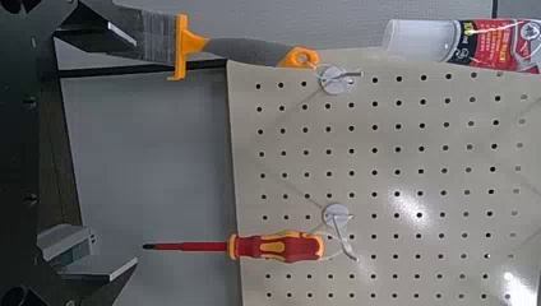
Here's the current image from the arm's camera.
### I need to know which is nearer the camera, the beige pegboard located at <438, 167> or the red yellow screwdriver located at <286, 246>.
Closer: the red yellow screwdriver

